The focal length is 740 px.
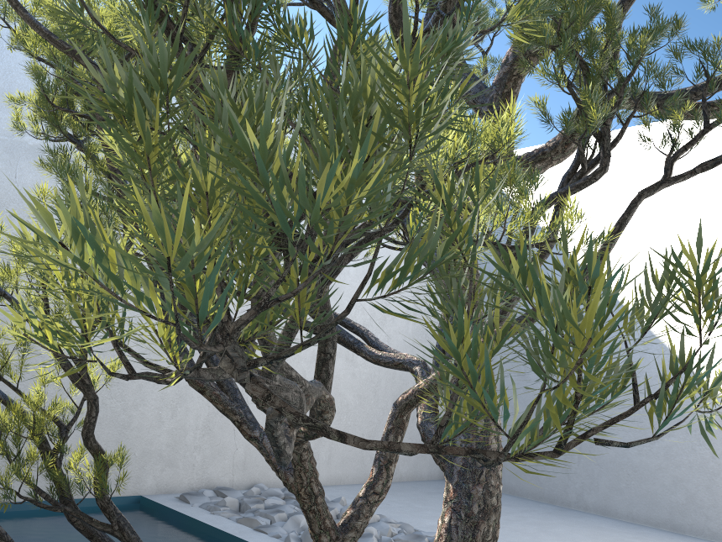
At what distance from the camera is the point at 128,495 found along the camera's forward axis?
436 cm

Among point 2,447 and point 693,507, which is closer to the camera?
point 2,447

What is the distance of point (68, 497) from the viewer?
5.28 feet

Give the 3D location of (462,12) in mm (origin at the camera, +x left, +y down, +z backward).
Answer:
(-80, -204, -604)

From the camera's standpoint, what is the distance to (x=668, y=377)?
33 cm

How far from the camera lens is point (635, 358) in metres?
5.04

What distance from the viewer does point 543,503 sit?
210 inches

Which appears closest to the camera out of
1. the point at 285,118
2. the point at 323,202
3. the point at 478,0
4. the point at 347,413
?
the point at 323,202

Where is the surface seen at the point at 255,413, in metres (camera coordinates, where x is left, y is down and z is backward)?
(0.71, 0.96, -4.98)

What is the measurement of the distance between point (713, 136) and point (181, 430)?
3.91 meters

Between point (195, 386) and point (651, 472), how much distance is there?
4.05 meters

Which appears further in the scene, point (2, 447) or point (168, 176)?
point (2, 447)

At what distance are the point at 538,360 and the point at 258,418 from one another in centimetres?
477

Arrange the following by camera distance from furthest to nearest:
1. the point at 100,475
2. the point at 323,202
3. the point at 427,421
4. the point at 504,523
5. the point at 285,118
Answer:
the point at 504,523 > the point at 427,421 > the point at 100,475 > the point at 285,118 > the point at 323,202

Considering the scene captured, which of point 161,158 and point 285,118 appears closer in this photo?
point 161,158

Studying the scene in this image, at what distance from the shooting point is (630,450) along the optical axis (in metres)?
4.95

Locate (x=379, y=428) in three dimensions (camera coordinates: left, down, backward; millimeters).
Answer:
(-146, 1221, -5705)

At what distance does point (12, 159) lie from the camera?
160 inches

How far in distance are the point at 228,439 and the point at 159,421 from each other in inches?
20.1

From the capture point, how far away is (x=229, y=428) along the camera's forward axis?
484 cm

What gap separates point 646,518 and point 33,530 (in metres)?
3.72

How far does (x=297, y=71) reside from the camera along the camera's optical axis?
586mm

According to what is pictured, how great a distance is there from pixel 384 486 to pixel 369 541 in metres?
2.10
